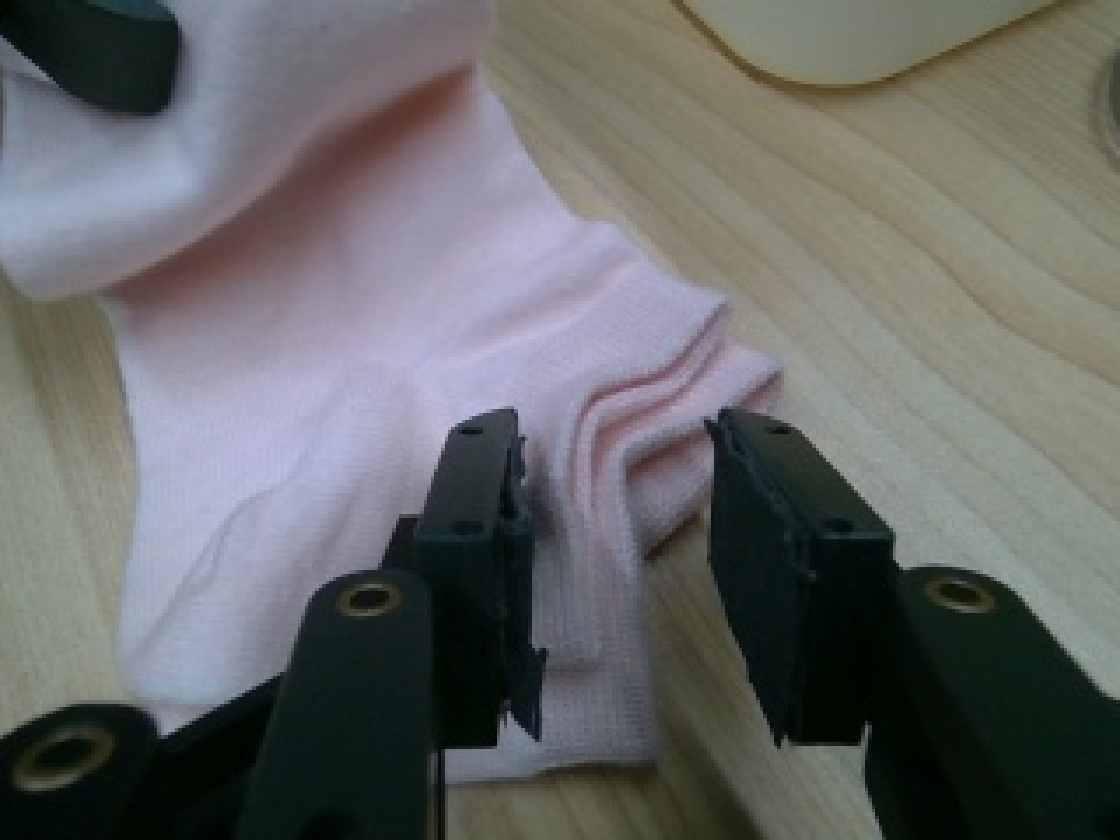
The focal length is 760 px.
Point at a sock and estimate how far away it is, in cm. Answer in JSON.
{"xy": [355, 281], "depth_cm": 12.0}
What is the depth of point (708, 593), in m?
0.104
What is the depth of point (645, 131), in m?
0.153
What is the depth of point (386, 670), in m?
0.056
